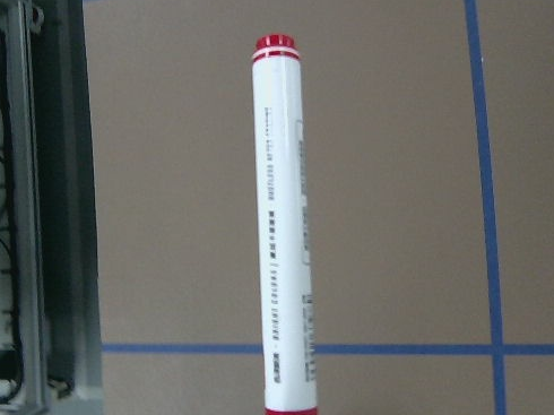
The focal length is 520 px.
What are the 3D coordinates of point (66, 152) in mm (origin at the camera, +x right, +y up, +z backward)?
(-501, 132, -1222)

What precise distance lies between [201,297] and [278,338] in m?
0.409

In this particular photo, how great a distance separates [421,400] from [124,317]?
315 mm

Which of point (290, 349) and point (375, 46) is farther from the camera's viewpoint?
point (375, 46)

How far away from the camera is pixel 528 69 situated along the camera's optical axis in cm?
48.8

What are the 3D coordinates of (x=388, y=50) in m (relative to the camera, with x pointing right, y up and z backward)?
(0.108, 0.153, -0.511)

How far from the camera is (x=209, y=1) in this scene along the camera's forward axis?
54.4 cm

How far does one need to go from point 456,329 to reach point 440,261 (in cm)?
6.5

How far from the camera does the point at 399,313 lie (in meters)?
0.516

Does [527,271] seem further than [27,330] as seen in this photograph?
No

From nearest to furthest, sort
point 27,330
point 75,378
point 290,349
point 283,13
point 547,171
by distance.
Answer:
point 290,349 → point 547,171 → point 283,13 → point 27,330 → point 75,378

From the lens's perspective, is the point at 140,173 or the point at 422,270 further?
the point at 140,173

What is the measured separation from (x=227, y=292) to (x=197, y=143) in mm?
160

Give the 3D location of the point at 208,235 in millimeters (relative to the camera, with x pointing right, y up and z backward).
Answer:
(-72, -30, -551)

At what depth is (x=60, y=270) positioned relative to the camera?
4.016 feet

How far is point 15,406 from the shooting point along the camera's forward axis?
3.596 feet

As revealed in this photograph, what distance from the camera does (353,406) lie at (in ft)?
1.728

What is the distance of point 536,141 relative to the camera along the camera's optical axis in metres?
0.489

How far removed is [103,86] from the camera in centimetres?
56.8

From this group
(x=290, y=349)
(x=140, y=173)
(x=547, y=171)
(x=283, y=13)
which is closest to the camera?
(x=290, y=349)

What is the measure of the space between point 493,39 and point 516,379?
0.315 metres

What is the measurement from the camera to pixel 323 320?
530 millimetres

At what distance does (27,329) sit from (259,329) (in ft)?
2.518
